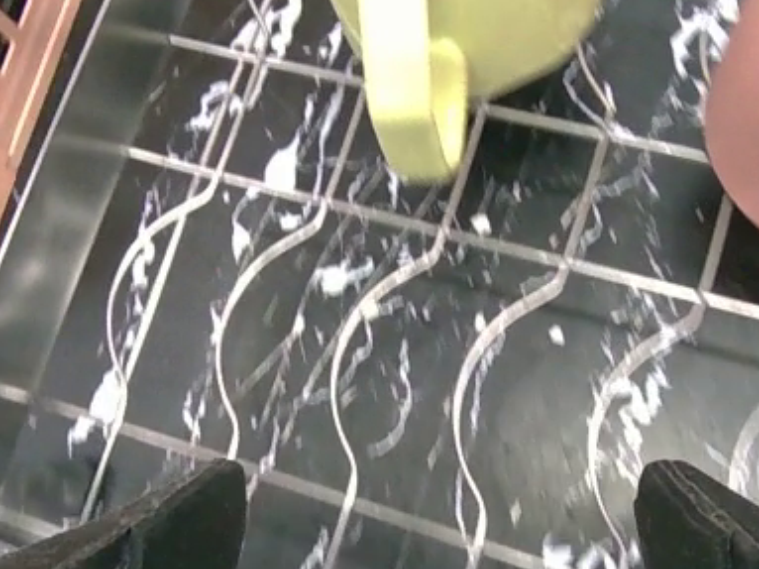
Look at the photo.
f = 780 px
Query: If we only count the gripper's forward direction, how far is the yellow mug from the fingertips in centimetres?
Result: 10.7 centimetres forward.
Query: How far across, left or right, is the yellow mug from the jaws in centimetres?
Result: 0.5 centimetres right, more or less.
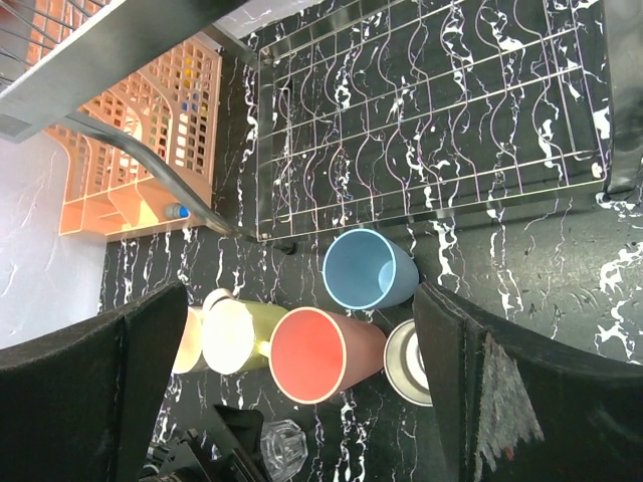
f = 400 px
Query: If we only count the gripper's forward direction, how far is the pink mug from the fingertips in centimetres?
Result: 10.5 centimetres forward.
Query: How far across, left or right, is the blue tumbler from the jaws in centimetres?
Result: 6.4 centimetres right, more or less.
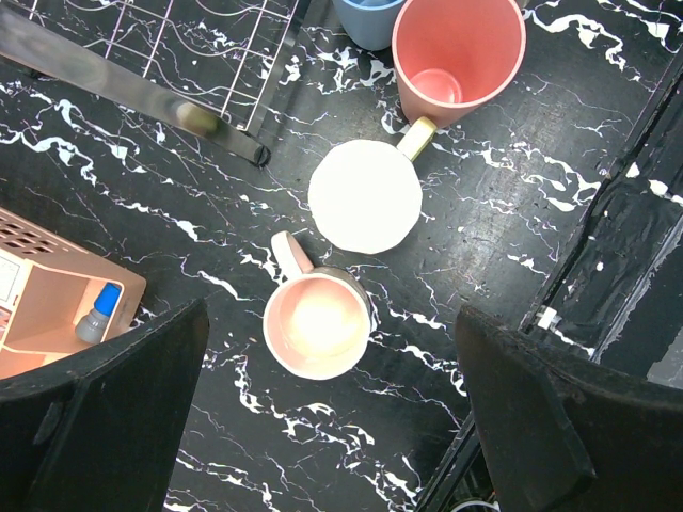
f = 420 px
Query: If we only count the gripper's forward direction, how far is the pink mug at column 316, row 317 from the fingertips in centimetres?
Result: 14.8 centimetres forward.
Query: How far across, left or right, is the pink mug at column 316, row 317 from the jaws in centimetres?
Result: 1.7 centimetres left, more or less.
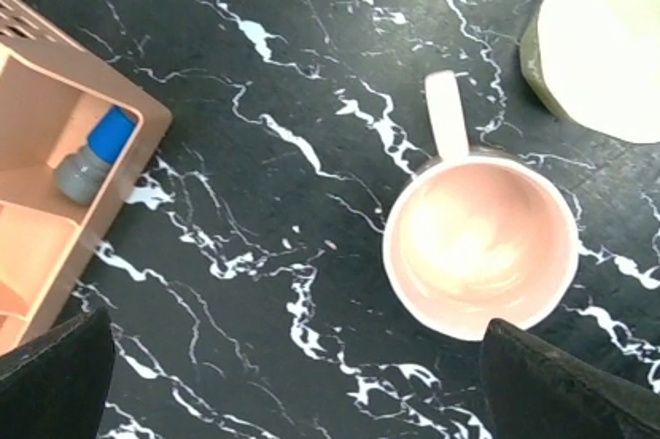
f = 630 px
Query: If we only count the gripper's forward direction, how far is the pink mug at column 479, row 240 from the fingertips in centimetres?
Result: 16.2 centimetres forward.
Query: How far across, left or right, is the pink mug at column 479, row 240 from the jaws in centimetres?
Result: 10.7 centimetres right, more or less.
